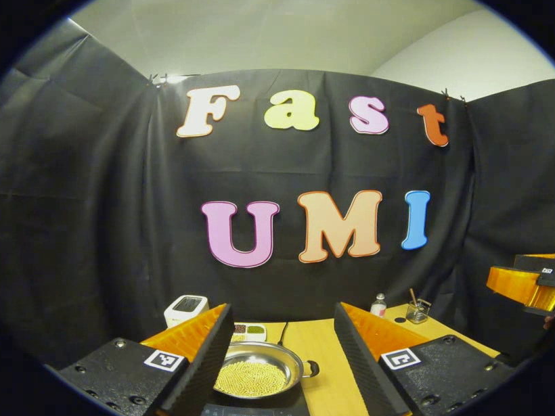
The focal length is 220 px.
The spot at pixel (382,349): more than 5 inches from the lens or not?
no
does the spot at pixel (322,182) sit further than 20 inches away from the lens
yes
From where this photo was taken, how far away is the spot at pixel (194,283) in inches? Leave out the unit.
32
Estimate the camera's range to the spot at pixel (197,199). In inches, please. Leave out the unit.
33
